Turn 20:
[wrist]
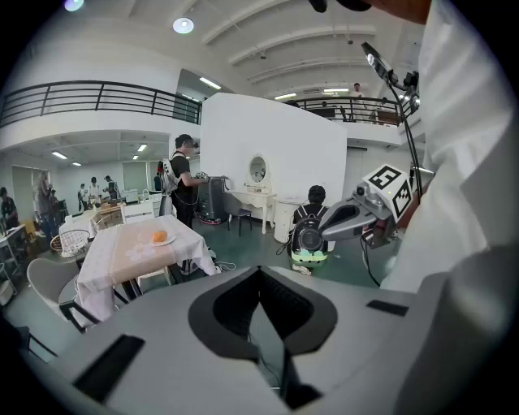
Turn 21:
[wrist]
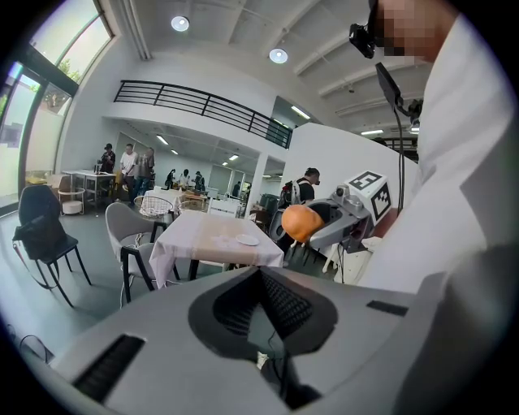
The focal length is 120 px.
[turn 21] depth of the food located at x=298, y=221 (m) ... 0.19
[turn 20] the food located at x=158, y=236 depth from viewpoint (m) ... 0.56
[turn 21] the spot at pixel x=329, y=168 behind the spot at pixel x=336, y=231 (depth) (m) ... 2.45
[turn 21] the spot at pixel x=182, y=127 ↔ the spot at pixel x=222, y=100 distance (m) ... 1.44
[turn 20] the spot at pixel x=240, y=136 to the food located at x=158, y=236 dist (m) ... 2.86
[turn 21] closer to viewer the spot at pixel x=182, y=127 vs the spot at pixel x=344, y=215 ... spot at pixel x=344, y=215
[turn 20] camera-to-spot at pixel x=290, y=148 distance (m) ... 2.20
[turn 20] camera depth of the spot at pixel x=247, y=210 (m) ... 2.40
